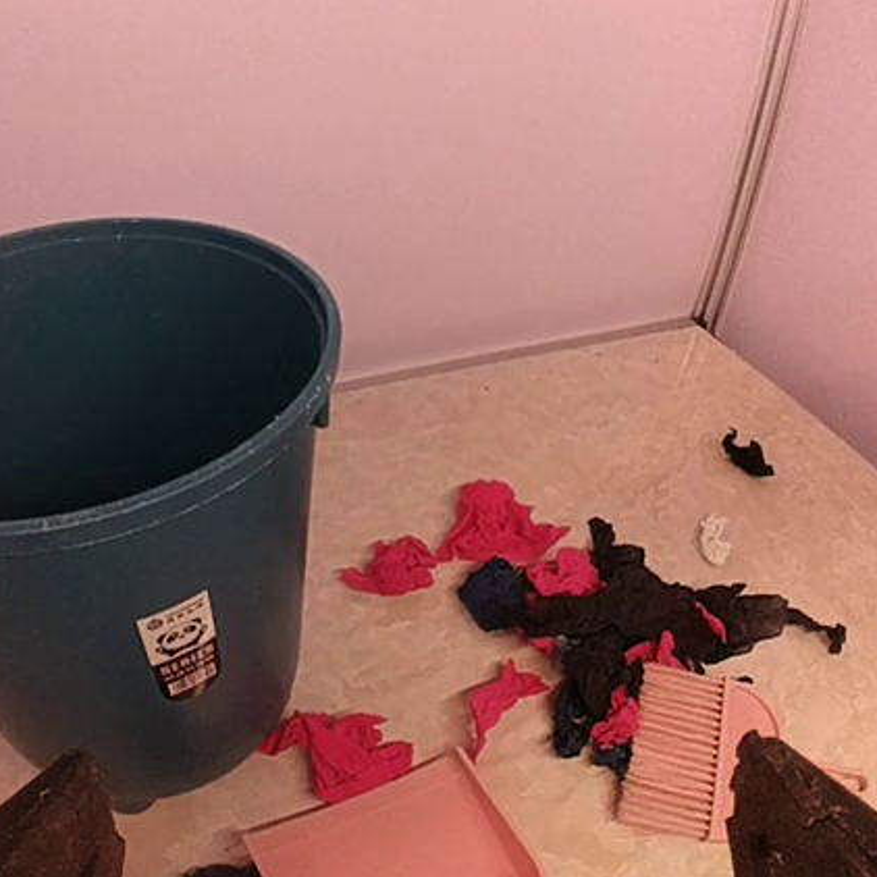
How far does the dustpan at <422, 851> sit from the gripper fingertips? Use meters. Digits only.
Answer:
0.348
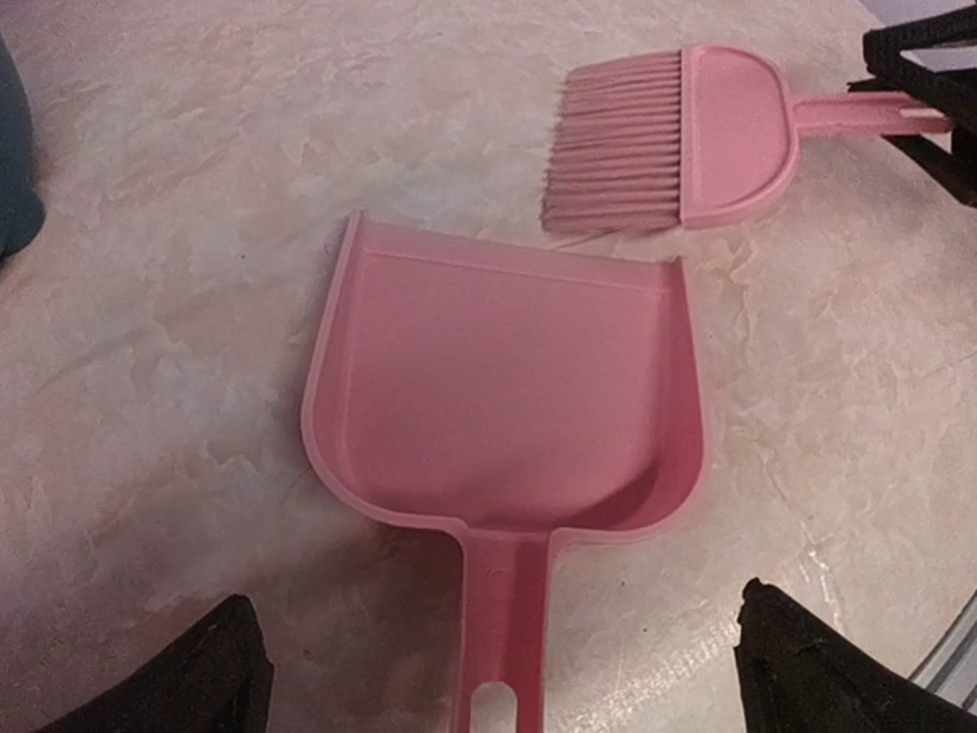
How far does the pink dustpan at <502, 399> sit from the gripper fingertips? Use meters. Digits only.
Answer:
0.123
